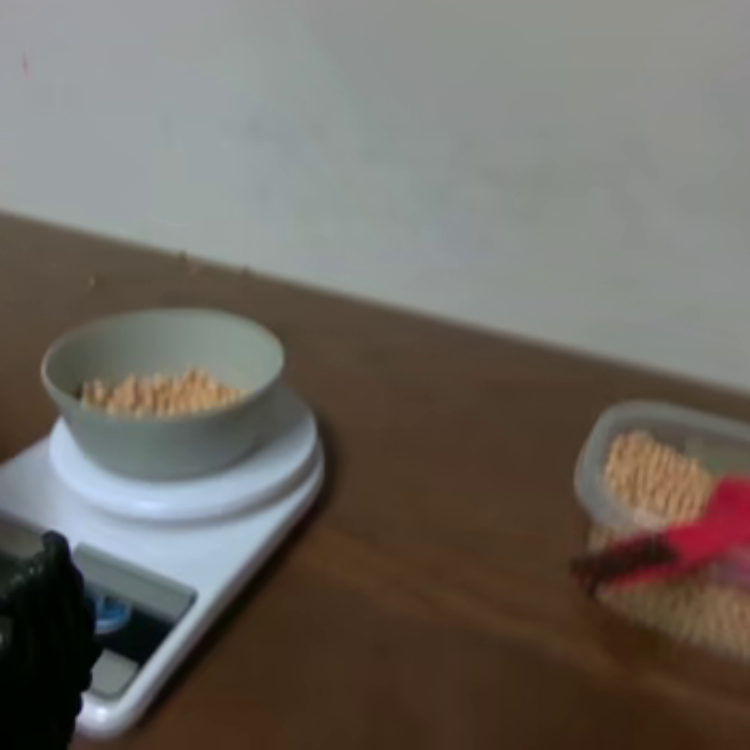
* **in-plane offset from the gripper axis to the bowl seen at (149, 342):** left: 161 millimetres and down: 89 millimetres
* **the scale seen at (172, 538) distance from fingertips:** 273 millimetres
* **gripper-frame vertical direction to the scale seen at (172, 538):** down
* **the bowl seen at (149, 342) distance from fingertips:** 353 millimetres
